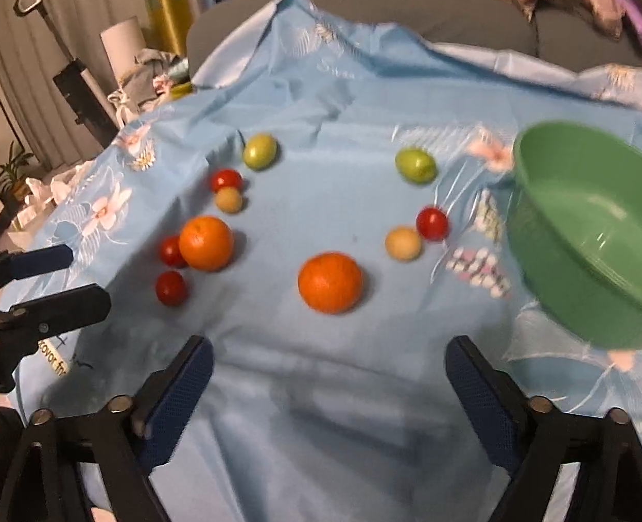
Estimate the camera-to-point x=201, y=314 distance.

22.9 centimeters

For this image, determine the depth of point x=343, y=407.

15.6 centimeters

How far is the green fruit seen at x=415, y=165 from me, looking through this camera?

27.7 centimeters

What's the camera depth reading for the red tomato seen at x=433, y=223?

23.0 centimeters

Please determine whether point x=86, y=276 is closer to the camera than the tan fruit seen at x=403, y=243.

No

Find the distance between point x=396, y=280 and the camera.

22.5 centimeters

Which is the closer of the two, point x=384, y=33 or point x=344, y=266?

Point x=344, y=266

